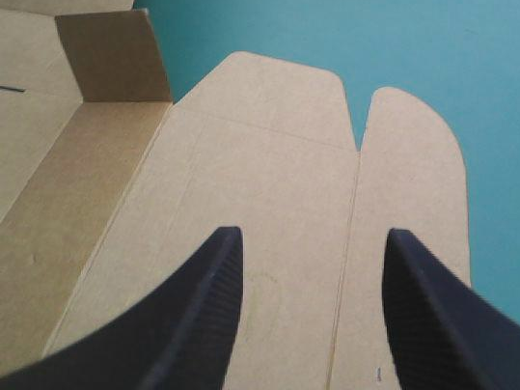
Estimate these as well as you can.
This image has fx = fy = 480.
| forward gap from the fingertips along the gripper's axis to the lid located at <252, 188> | 0.279 m |
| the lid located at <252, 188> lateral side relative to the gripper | Left |
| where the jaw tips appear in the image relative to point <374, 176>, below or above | Below |
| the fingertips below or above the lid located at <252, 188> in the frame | Below |
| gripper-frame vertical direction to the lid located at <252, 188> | Down |
